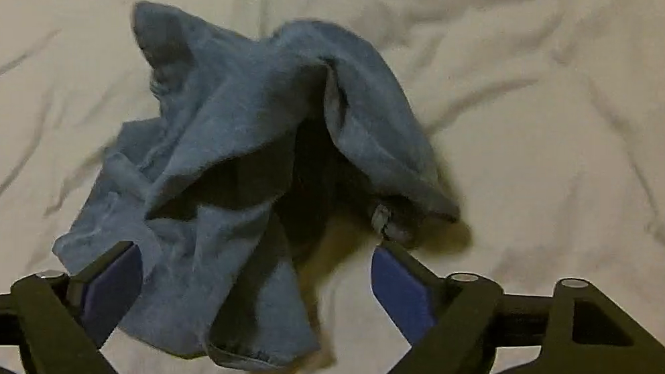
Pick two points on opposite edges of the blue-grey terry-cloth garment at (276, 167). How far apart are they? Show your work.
Physical span ≈ 28.8 cm
Edge pixels: (212, 359), (325, 23)
Apparent span = √((325 − 212)² + (359 − 23)²) = 354 px
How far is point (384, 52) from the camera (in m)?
0.458
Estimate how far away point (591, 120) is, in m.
0.354
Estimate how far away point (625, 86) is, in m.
0.349
